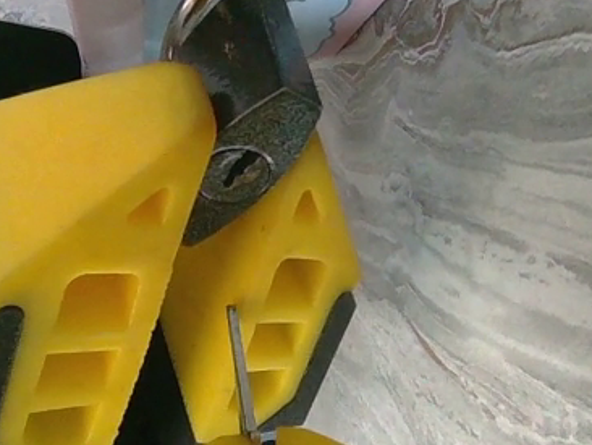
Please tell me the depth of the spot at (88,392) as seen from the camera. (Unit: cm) 9.2 cm
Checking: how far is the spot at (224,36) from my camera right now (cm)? 9.1 cm
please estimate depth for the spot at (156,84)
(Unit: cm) 8.4 cm
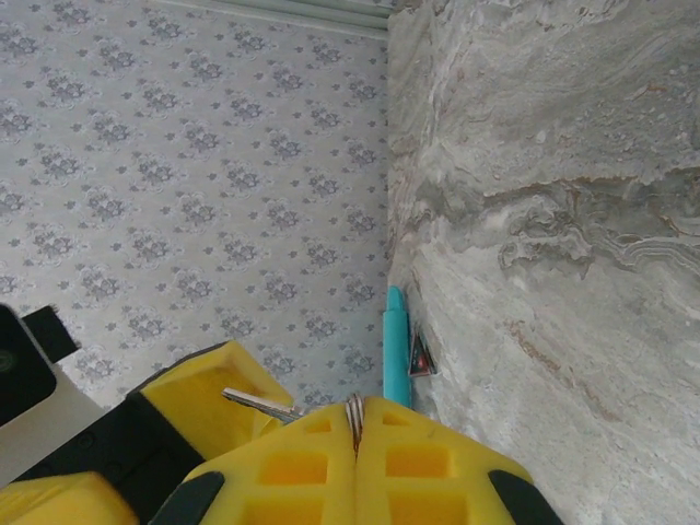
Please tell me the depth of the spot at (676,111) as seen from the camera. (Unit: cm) 22.3 cm
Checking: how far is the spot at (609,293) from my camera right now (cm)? 26.1 cm
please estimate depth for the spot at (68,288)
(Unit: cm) 59.9 cm
